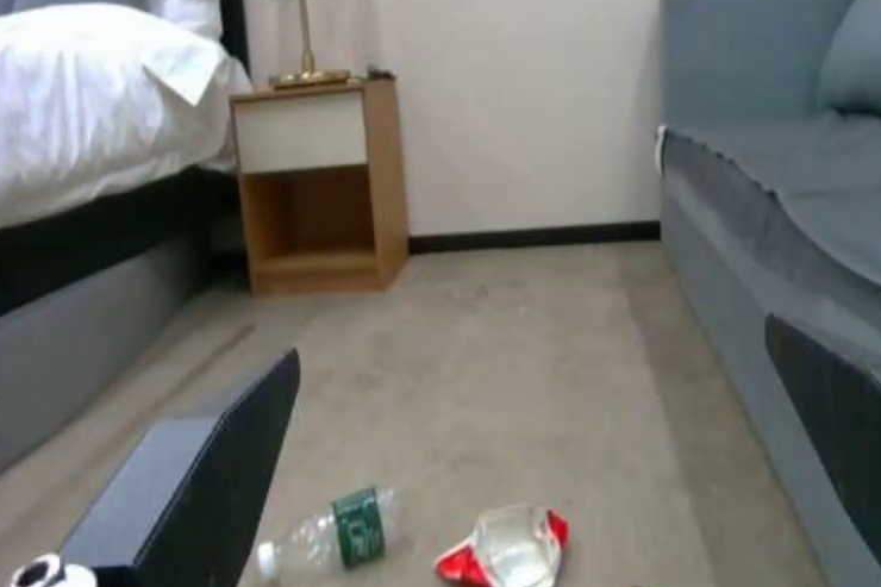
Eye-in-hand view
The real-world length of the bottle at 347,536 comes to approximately 187 mm.
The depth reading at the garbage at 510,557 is 668 mm.
